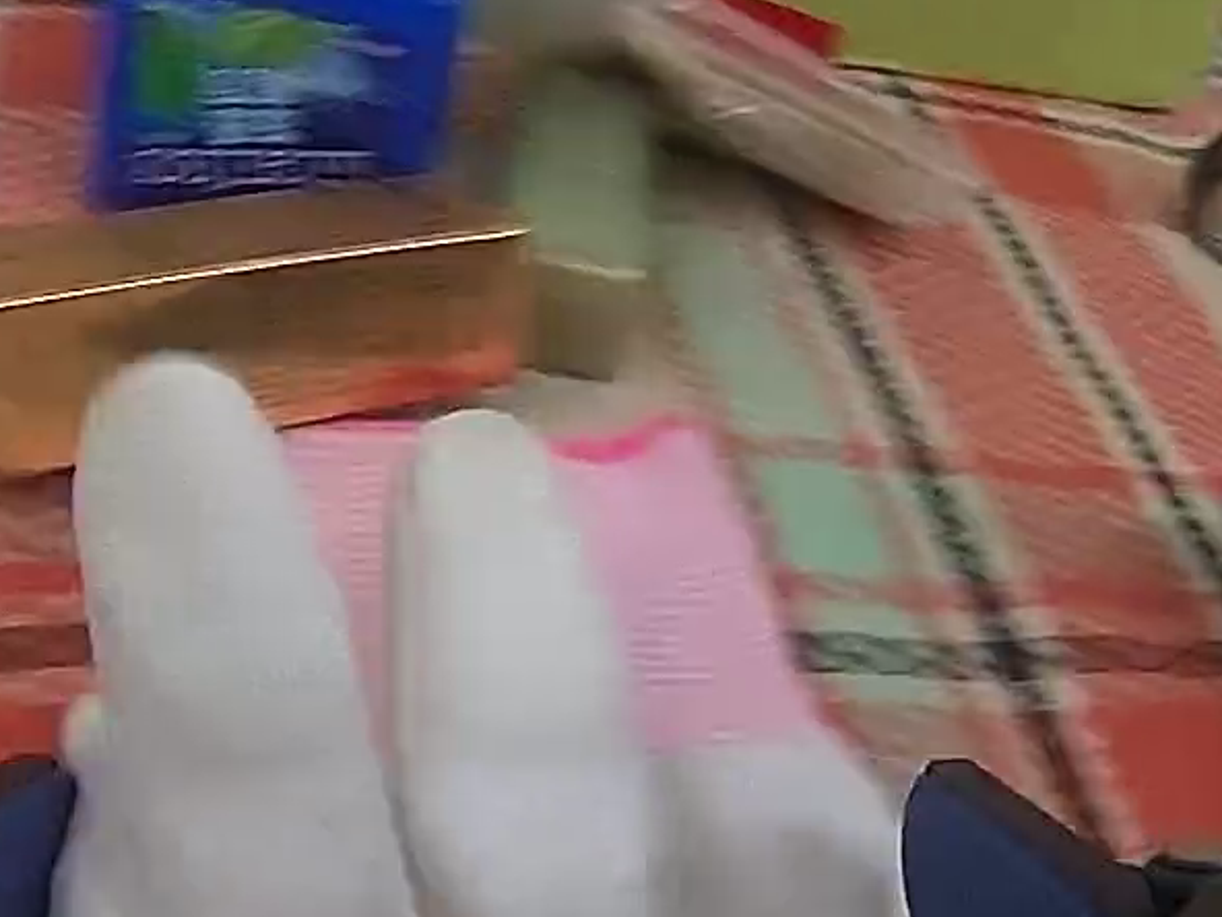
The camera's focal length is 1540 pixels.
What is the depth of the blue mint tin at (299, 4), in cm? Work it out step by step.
Real size ≈ 5.4 cm
Edges: (98, 4), (471, 4)
Size in pixels = 471 - 98 = 373 px
Depth = focal length * real size / size in pixels = 1540 * 5.4 / 373 = 22.3 cm
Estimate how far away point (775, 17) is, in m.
0.27
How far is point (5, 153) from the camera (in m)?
0.25
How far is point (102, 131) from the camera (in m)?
0.23
